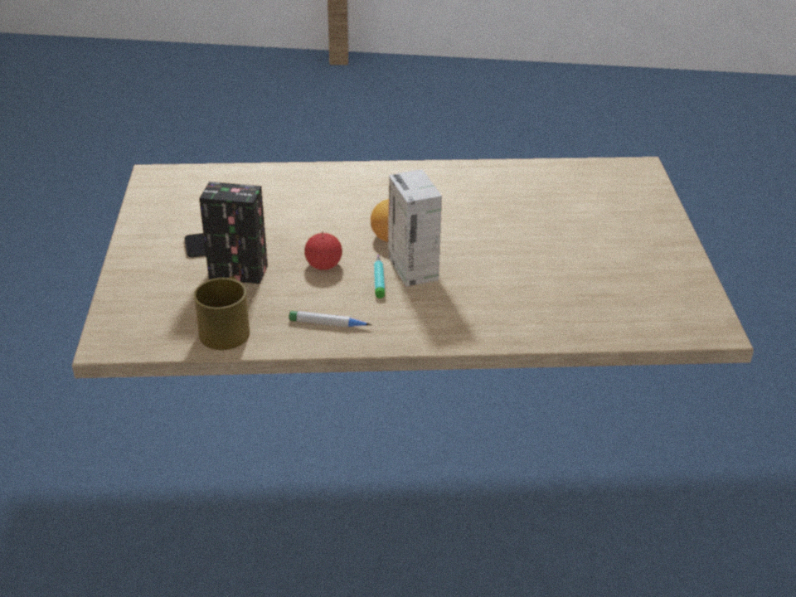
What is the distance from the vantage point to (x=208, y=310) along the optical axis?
164.1cm

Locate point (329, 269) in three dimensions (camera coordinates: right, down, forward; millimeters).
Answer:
(-119, -51, 1857)

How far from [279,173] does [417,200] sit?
495 millimetres

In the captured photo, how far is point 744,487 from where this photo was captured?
250.0cm

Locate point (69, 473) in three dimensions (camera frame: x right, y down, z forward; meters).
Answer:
(-0.777, 0.414, 2.517)

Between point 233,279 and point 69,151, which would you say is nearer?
point 233,279

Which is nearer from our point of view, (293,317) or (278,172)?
(293,317)

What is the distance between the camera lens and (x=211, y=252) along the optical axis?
1.80 meters

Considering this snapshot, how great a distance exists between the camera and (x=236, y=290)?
170.6cm

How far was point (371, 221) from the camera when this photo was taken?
1912 mm

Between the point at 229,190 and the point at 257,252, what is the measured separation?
0.373ft

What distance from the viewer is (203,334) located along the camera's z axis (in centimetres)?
168.0

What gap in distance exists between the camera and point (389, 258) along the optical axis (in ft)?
6.21

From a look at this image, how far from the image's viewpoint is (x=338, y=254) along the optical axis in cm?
184.1

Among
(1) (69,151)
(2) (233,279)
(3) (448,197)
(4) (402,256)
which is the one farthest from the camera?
(1) (69,151)

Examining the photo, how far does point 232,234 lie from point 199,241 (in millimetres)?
166

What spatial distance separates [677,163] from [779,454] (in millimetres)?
1436
